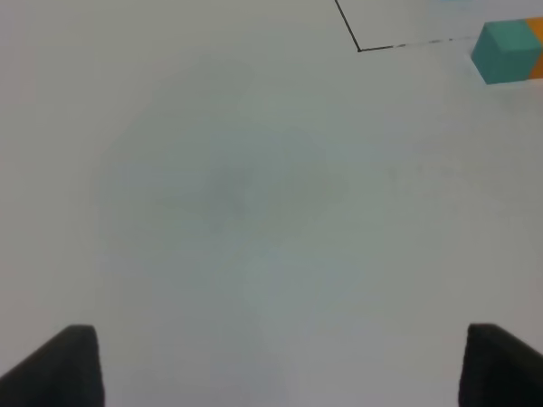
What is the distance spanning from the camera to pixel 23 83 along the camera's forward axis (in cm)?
48.7

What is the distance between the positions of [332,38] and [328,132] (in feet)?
0.425

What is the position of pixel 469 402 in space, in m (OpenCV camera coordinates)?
(0.035, 0.035, 0.098)

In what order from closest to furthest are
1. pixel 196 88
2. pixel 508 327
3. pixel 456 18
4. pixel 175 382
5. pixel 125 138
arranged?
pixel 175 382
pixel 508 327
pixel 125 138
pixel 196 88
pixel 456 18

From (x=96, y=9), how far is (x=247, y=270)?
0.332m

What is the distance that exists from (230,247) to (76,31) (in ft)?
0.936

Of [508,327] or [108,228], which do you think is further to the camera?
[108,228]

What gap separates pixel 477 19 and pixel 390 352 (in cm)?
39.4

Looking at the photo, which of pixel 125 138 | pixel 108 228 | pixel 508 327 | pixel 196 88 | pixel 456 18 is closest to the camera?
pixel 508 327

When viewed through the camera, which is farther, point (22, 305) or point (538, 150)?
point (538, 150)

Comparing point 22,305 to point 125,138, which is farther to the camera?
point 125,138

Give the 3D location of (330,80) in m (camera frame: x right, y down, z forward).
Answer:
(0.056, -0.116, 0.517)

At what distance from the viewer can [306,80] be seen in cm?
51.4

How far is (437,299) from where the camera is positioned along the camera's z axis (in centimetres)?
38.8

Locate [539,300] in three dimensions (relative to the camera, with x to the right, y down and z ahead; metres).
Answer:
(0.191, 0.069, 0.393)

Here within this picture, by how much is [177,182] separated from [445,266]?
21.4 cm

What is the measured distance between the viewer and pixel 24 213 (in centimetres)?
40.7

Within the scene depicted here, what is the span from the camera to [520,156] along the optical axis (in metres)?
0.476

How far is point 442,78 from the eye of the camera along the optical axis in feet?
1.733

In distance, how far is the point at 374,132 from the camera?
481mm

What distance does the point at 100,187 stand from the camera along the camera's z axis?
1.396 ft

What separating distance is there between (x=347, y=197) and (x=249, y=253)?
0.095 metres

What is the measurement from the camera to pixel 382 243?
1.354 ft
